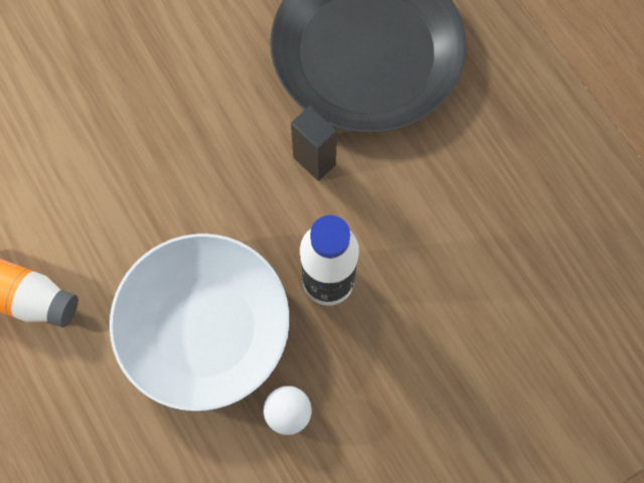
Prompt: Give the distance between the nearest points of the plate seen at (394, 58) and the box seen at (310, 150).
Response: 15 mm

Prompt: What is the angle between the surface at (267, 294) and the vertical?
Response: 50°

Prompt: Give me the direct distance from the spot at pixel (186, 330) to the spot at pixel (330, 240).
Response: 191 mm

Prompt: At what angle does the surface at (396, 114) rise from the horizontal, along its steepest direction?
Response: 33°

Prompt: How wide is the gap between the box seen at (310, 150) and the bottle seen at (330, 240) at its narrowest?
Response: 71 mm

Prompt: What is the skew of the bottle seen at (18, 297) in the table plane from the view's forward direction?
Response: 70°

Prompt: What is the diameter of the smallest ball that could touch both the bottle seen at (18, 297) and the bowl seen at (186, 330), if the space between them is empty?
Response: 38 mm

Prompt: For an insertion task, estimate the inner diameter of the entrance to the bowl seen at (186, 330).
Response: 146 mm

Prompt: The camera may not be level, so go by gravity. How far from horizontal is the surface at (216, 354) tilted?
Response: 0°

